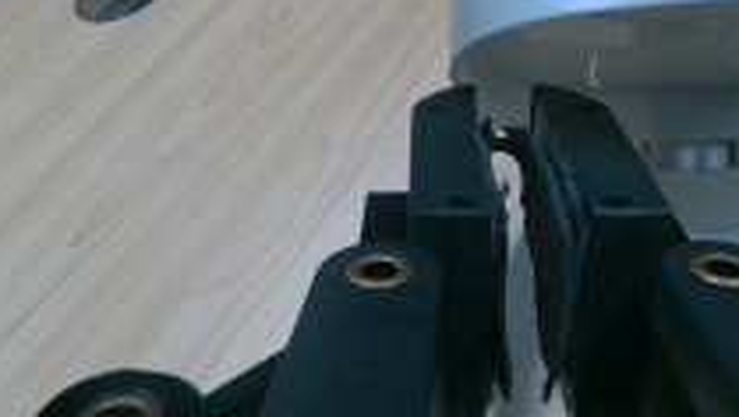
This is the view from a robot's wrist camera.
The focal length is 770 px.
Q1. Looking at this photo, what's the depth of pixel x=567, y=118 in millimetres? Roughly is fine. Number only.
A1. 99

Q2. Quick one: depth of pixel x=132, y=302 in millimetres? Roughly is fine. Number only.
A2. 284

Q3. Please tell me the depth of pixel x=76, y=206 as seen from the camera. I need it in millimetres. Roughly is fine. Number only.
A3. 318

Q4. Compare pixel x=160, y=227 with pixel x=464, y=291: which one is closer to the camera?
A4. pixel x=464, y=291

Q5. distance from pixel x=132, y=302 to pixel x=160, y=227 in millimetres? Roughly is fine. Number only.
A5. 31

Q6. Is pixel x=281, y=213 less than 600 millimetres out from the lens? True or false?
A6. True

Q7. Camera-to-pixel x=79, y=185 range in millimetres? Roughly is fine. Number only.
A7. 325

